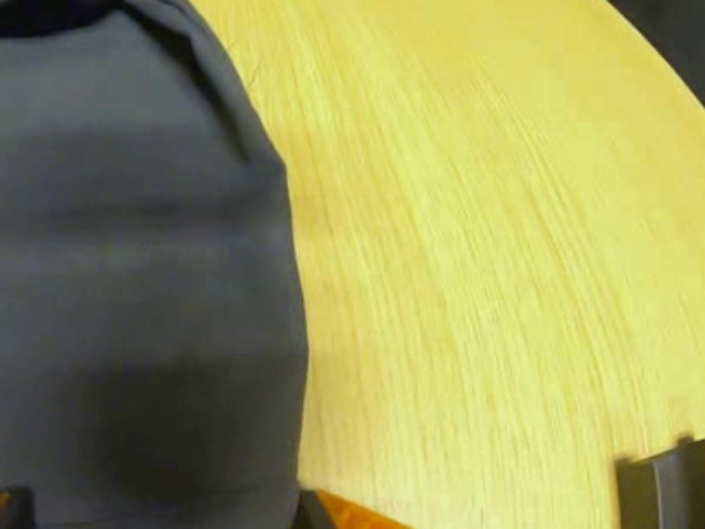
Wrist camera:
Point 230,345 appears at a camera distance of 15.8 cm.
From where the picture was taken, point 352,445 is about 15.8 cm away.
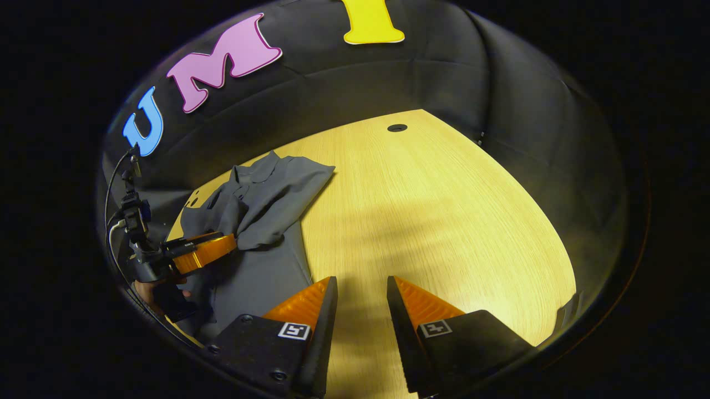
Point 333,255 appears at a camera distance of 22.5 cm.
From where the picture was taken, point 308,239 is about 25.7 cm away.
